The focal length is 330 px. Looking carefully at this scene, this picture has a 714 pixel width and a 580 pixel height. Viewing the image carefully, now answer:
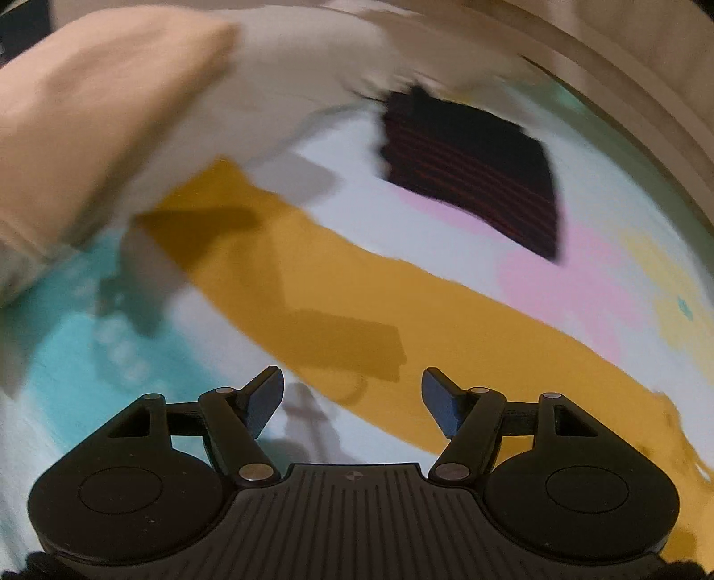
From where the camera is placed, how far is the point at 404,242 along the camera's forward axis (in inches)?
9.59

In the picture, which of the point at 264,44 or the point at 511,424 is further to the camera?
the point at 264,44

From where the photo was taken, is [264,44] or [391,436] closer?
[391,436]

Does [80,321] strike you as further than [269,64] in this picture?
No

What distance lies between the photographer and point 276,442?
0.489 ft

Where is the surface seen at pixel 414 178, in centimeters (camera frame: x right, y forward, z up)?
(5.4, 27.5, 10.8)

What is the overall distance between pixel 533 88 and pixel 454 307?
74.1 cm

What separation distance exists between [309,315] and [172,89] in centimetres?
15.5

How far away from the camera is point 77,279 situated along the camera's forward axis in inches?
6.31

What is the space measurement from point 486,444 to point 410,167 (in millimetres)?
254

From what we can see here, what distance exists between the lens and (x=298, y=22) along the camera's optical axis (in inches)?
9.40

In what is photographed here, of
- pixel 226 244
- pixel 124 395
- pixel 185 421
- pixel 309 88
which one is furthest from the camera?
pixel 309 88

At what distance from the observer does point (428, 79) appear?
378mm

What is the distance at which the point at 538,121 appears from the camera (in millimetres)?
470

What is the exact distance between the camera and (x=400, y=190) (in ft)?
0.903

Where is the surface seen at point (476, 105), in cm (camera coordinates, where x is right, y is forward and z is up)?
(18.6, 41.6, 29.6)

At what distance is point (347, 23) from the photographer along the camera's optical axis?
27.6cm

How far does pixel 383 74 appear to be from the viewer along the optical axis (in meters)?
0.323

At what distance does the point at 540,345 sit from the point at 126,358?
0.867 feet

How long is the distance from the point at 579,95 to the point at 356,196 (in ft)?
2.847

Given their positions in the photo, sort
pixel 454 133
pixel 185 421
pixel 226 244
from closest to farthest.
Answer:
pixel 185 421, pixel 226 244, pixel 454 133

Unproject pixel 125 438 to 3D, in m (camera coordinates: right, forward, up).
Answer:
(-0.056, 0.064, -0.034)

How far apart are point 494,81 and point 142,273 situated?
0.672m
